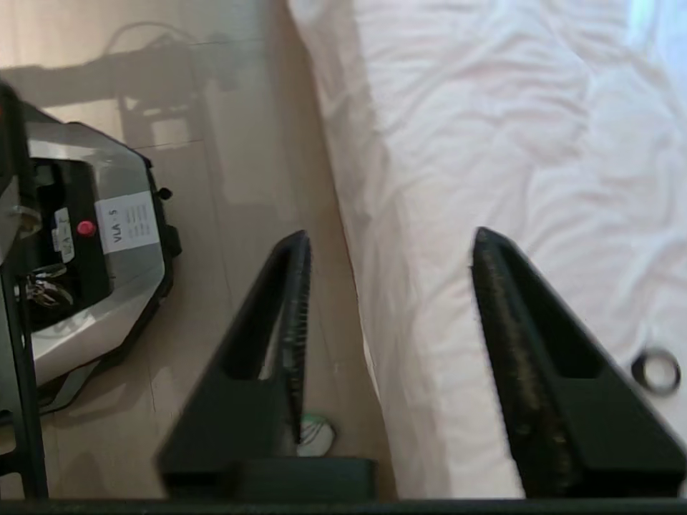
estimated depth of pixel (491, 197) (centimeters) = 61.1
pixel (27, 378) or pixel (482, 413) nearer camera = pixel (27, 378)
pixel (635, 129) ↔ the bed @ (543, 144) distance (centimeters) = 16.0
depth reading for pixel (373, 243) (centimeters) = 67.4
